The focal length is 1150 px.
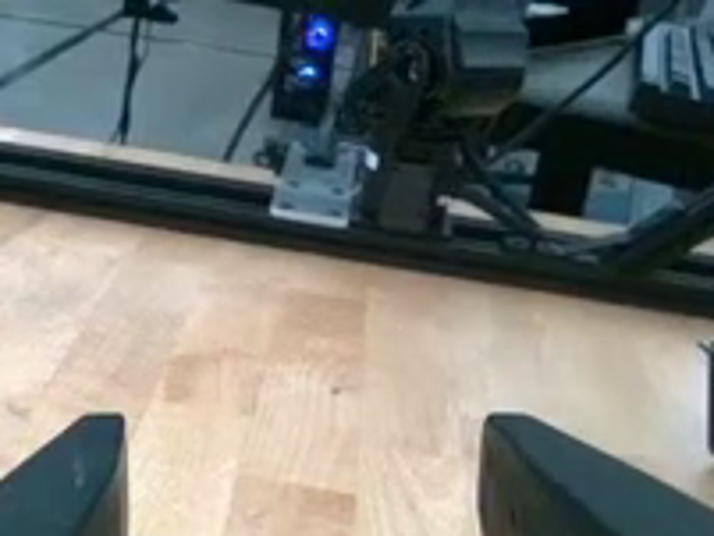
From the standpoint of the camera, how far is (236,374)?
1.800 ft

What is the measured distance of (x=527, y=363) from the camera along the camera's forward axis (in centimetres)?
62.3

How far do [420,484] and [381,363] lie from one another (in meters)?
0.116

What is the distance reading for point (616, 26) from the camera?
129.4 centimetres

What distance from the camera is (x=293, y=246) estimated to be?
72.9 cm

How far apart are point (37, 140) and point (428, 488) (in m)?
0.484

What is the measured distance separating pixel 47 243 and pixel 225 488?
0.887 ft

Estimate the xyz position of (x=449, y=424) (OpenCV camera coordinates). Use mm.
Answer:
(40, 72, 540)

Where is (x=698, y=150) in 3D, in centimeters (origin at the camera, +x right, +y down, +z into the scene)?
(26.2, -9.2, 94.6)

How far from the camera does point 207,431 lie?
49.2 cm

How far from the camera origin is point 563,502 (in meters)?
0.090

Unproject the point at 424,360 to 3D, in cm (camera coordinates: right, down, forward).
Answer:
(3.2, 4.7, 60.5)

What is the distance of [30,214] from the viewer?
70.9 centimetres

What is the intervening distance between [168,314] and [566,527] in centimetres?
52.6

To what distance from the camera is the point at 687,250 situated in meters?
0.746

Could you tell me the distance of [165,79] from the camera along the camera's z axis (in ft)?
11.679

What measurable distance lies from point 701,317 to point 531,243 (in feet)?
0.363
